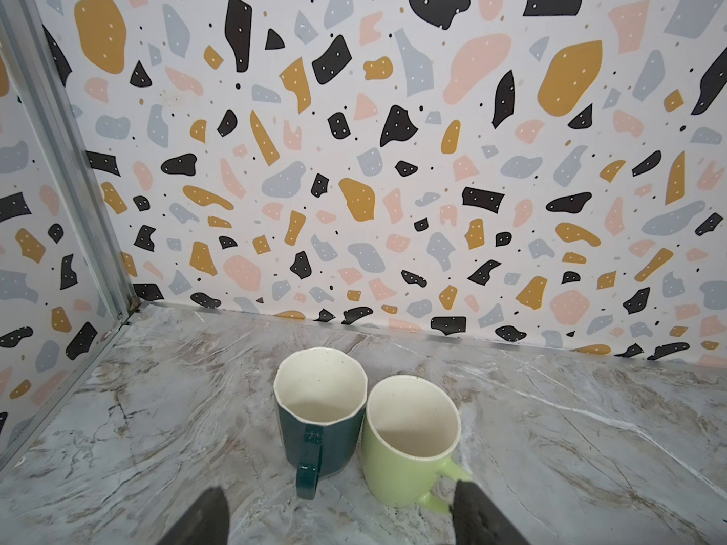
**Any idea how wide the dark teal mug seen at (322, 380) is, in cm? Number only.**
7.4

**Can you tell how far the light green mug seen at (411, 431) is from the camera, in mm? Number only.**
358

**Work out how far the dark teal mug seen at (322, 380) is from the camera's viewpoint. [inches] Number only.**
13.8

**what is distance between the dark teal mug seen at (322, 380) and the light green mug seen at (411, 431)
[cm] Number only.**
10.5

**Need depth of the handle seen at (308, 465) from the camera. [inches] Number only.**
10.5

